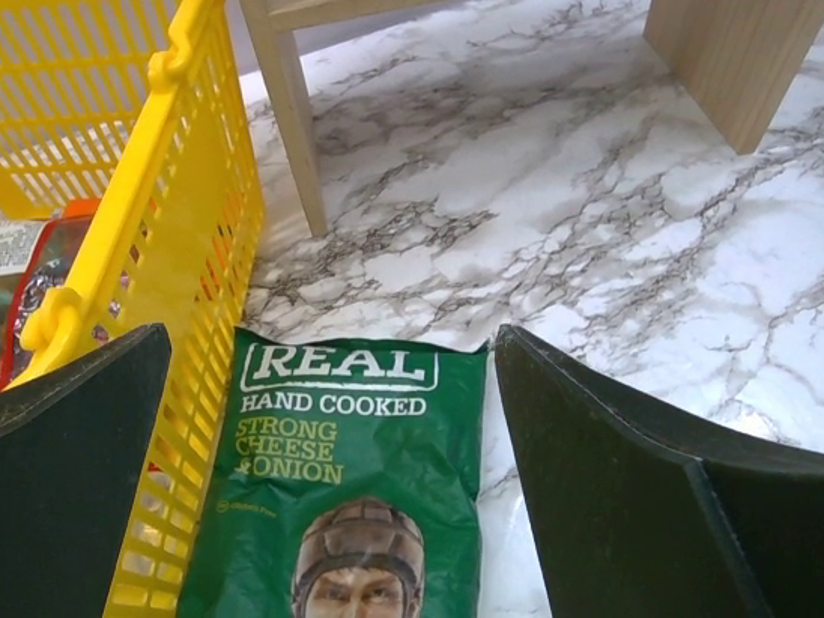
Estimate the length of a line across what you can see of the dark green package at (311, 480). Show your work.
Actual size ≈ 16.3 cm
Endpoints: (214, 475), (477, 491)
Size in pixels = sqrt((477 - 214)^2 + (491 - 475)^2) = 263 px
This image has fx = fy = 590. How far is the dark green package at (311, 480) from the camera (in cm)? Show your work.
Distance = focal length * actual size / size in pixels = 590 * 16.3 / 263 = 36.6 cm
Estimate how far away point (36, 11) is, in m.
0.423
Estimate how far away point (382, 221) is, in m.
0.531
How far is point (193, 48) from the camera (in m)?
0.315
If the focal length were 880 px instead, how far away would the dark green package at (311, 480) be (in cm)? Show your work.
Distance = focal length * actual size / size in pixels = 880 * 16.3 / 263 = 54.5 cm
